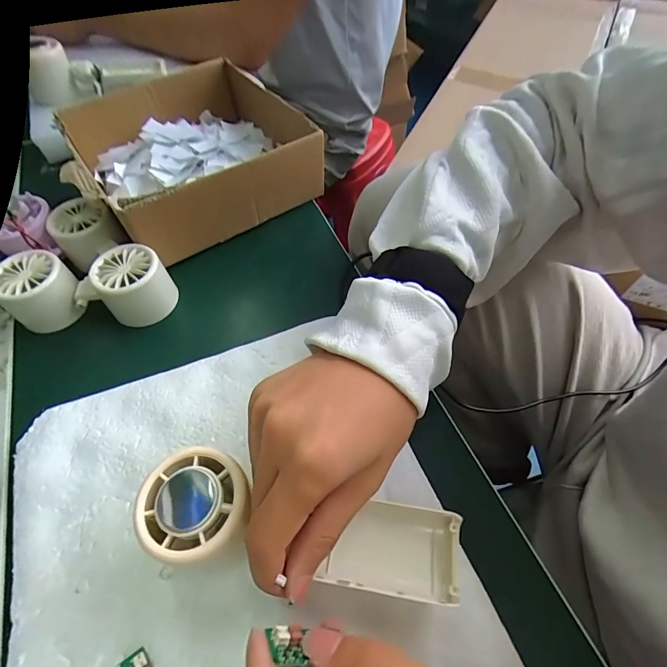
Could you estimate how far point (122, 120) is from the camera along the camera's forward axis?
43.5 cm

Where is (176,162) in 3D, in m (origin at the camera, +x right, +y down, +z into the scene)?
(-0.160, -0.173, 0.398)

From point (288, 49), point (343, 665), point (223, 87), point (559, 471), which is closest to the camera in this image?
point (343, 665)

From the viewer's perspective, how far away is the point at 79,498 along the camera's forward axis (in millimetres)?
252

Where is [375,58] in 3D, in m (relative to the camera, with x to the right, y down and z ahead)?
(0.071, -0.466, 0.665)

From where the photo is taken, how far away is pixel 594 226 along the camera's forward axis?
279mm

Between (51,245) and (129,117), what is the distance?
181mm

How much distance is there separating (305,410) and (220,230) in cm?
25.2

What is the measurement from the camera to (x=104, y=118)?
43.4cm

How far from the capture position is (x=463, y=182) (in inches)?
9.67

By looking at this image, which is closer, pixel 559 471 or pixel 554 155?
pixel 554 155

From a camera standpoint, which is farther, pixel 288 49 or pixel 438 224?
pixel 288 49

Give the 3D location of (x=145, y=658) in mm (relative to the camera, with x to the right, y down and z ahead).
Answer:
(-95, 164, 198)

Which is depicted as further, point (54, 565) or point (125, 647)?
point (54, 565)

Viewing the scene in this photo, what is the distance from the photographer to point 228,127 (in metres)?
0.440

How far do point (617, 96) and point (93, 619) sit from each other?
16.60 inches

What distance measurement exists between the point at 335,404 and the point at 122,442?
6.99 inches

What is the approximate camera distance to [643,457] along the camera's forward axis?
0.277 metres

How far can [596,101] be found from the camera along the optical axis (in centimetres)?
23.7

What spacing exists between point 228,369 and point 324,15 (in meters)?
0.580

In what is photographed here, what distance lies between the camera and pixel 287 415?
0.591 feet

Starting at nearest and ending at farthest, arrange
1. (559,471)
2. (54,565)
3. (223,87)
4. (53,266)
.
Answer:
(54,565) → (53,266) → (559,471) → (223,87)

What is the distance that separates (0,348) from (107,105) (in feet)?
0.920
